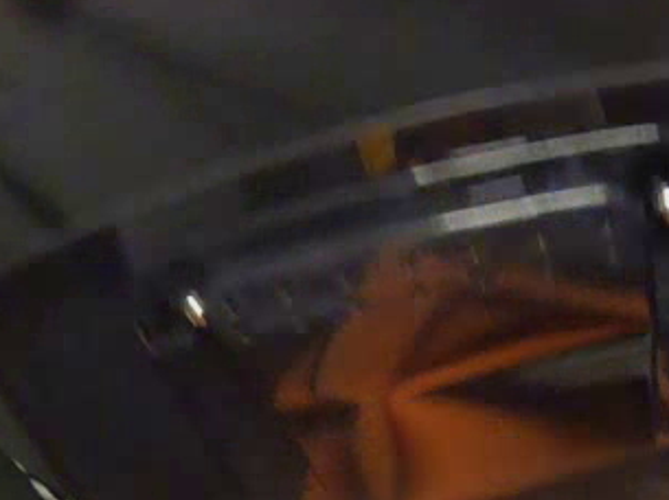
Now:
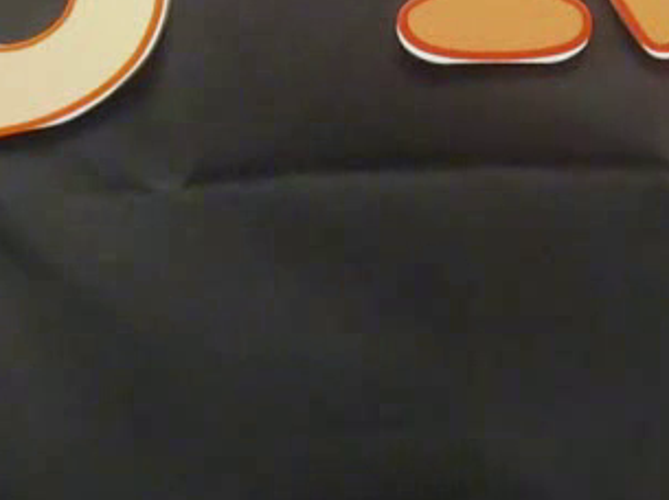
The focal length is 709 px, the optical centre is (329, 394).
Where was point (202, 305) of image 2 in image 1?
[353, 64]
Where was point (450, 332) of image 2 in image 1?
[585, 47]
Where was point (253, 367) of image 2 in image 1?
[414, 111]
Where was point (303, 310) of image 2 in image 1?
[448, 49]
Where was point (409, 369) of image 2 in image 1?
[558, 87]
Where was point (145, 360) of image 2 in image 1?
[309, 129]
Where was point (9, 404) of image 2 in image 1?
[178, 212]
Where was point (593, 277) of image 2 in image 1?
out of view
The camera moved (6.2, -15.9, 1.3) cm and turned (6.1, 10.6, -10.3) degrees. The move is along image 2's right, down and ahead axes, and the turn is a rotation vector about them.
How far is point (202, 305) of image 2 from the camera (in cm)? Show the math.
In image 1: (353, 64)
Lens distortion: too large to triangulate
Estimated depth ~ 48.8 cm
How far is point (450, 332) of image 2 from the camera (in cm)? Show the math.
In image 1: (585, 47)
Lens distortion: too large to triangulate
Estimated depth ~ 46.9 cm
